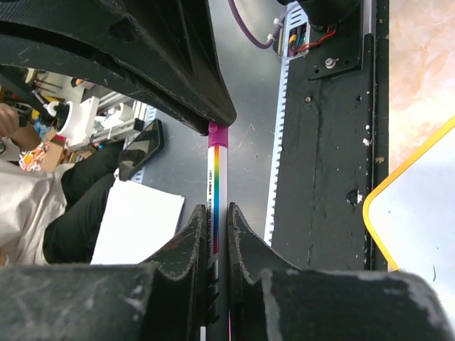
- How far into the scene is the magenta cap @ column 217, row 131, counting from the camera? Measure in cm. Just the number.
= 15.1
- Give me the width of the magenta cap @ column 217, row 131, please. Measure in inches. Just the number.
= 0.4
